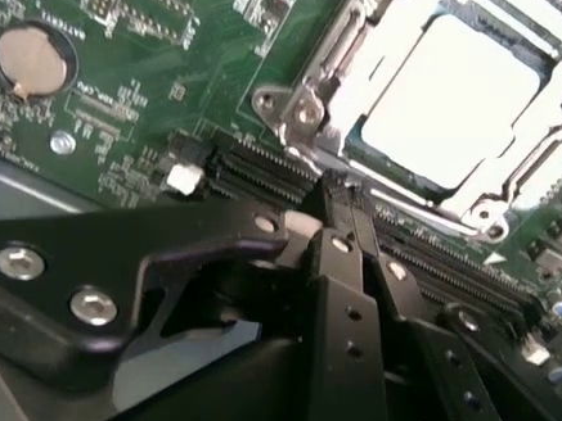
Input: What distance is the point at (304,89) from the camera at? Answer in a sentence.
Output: I'd estimate 15.4 cm.
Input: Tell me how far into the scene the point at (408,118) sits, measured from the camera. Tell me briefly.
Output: Around 15.4 cm.
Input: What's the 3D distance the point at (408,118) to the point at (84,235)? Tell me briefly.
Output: Approximately 10.5 cm.
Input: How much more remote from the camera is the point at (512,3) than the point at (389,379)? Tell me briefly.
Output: Around 5.2 cm deeper.
